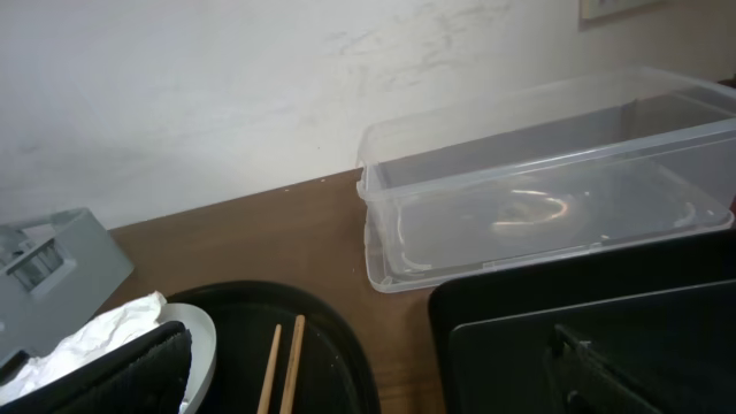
lateral gap from the fingertips to the round black tray at <248, 305> ... Left 4.7 inches.
approach-axis distance from the gripper tips to the round black tray at <248, 305> ... 9.1 inches.
